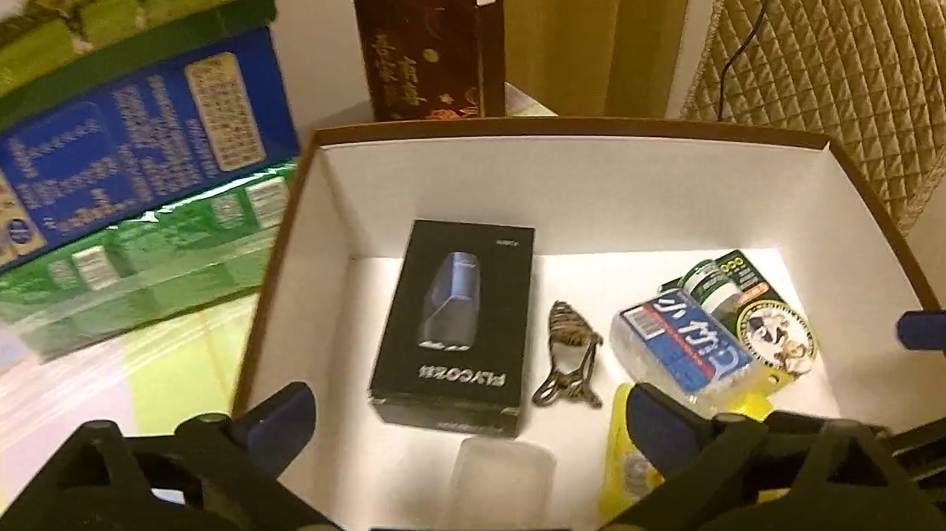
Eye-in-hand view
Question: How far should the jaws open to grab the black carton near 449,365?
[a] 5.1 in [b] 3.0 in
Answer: b

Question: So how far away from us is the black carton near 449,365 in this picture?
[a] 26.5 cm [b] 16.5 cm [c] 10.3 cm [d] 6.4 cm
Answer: a

